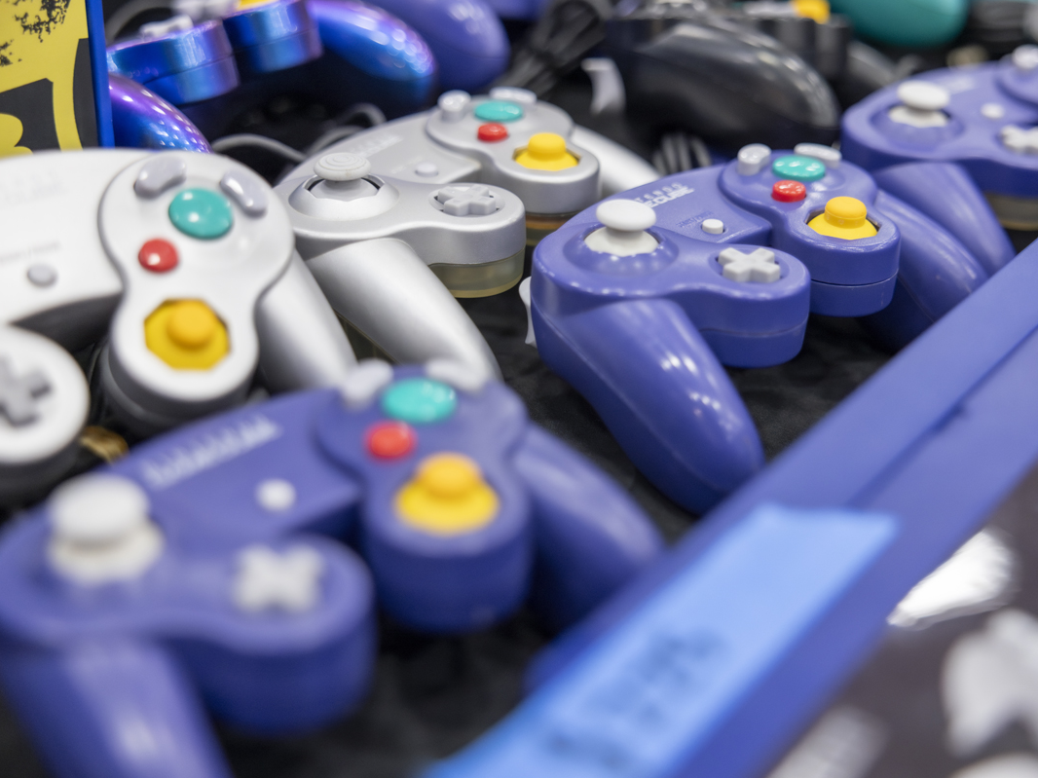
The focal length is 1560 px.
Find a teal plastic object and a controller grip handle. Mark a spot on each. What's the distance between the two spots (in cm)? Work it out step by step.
Teal plastic object: at (420, 401), depth: about 32.3 cm
Controller grip handle: at (656, 395), depth: about 36.3 cm
Gap across the image: about 5.2 cm
Depth gap = 36.3 - 32.3 = 4.0 cm
Straight-line distance = sqrt(gap across the image^2 + depth gap^2) = sqrt(5.2^2 + 4.0^2) = 6.6 cm
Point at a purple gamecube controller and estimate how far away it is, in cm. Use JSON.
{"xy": [725, 298], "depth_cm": 37.3}
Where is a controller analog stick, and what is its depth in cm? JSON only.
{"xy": [100, 530], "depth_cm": 27.7}
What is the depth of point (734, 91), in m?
0.503
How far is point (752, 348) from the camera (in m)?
0.379
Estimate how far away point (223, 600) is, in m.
0.284
